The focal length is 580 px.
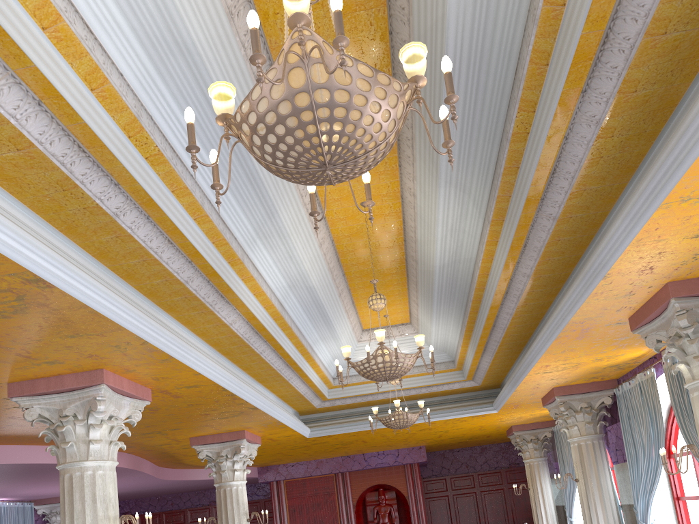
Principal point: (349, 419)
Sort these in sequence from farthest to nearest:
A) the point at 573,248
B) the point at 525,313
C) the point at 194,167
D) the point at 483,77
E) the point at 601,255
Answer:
the point at 525,313
the point at 573,248
the point at 601,255
the point at 483,77
the point at 194,167

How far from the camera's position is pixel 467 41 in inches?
151

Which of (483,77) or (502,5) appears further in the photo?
(483,77)

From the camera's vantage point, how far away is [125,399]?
21.2 feet

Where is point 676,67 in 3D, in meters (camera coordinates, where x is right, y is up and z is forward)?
(1.87, 2.02, 3.35)

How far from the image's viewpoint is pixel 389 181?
623 centimetres

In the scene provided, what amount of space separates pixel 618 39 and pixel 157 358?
14.7 ft

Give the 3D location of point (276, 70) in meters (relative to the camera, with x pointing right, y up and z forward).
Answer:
(-0.26, 1.24, 2.07)

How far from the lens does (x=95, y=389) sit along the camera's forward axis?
5926 mm

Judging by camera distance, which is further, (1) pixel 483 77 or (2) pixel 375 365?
(2) pixel 375 365

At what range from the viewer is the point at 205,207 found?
4.86 meters

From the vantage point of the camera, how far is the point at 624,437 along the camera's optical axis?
31.4ft

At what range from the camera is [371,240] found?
7519 millimetres

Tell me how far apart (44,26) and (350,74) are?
1915 millimetres

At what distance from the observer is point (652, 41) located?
3136 millimetres

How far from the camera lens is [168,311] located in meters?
6.06

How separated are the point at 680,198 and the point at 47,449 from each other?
5.99m

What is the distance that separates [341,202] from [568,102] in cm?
322

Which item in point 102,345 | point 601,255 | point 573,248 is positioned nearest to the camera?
point 601,255

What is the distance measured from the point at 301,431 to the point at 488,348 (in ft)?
13.7

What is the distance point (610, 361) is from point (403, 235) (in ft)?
11.8

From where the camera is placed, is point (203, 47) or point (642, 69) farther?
point (203, 47)

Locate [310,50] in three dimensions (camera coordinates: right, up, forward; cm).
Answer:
(-13, 127, 201)
